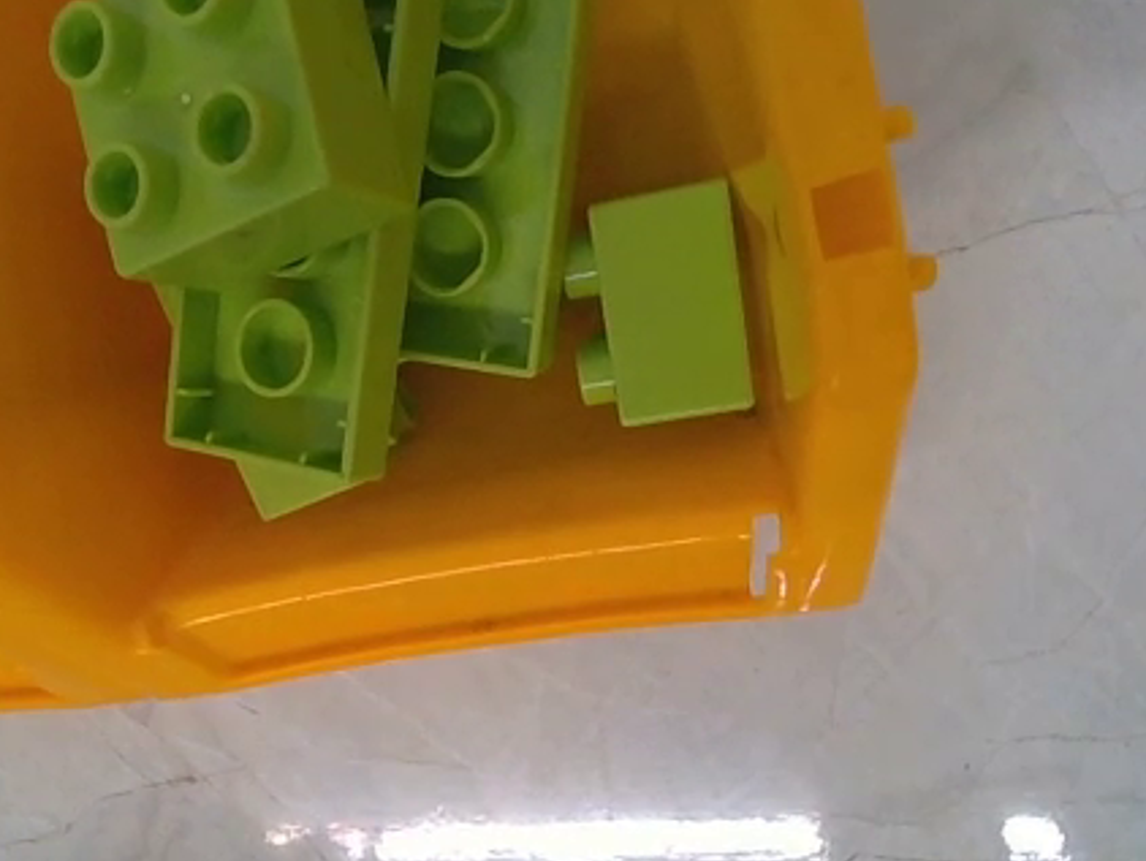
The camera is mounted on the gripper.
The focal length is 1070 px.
Could you tell me the width of the lime green lego at <666, 359>?

0.019 m or so.

Could you tell me how long the lime green lego at <666, 359> is in the real world?

Looks like 0.031 m.

What's the distance from my viewpoint to the lime green lego at <666, 359>?

It's 0.151 m away.

